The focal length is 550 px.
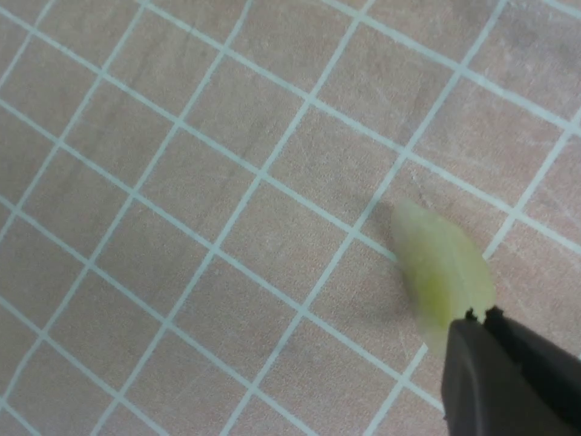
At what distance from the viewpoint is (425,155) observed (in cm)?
23.6

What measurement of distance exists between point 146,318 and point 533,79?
7.77 inches

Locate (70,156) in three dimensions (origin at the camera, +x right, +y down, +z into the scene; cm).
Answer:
(-11.1, -3.1, 27.4)

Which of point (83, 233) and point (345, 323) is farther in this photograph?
point (83, 233)

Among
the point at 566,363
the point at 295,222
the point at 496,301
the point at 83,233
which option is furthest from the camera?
the point at 83,233

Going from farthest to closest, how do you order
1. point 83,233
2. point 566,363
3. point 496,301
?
point 83,233 > point 496,301 > point 566,363

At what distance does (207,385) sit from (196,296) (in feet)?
0.131

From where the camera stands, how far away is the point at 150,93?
269 millimetres

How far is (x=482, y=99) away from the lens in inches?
9.25

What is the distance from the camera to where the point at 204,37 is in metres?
0.267

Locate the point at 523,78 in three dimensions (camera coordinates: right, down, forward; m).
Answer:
(0.096, -0.057, 0.233)

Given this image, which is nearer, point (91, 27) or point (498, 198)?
point (498, 198)

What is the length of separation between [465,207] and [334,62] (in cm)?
8.6

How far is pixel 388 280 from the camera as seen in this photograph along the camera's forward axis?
0.233 metres

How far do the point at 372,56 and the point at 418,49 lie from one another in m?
0.020

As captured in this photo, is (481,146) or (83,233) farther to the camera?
(83,233)

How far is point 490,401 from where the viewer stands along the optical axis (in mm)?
77

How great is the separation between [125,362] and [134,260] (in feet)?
0.157

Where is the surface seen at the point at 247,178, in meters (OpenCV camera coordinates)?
(-0.020, -0.018, 0.252)

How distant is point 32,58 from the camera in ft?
0.940

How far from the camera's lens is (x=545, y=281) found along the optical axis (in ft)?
0.721

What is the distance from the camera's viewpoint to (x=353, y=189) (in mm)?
241

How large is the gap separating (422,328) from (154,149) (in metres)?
0.148
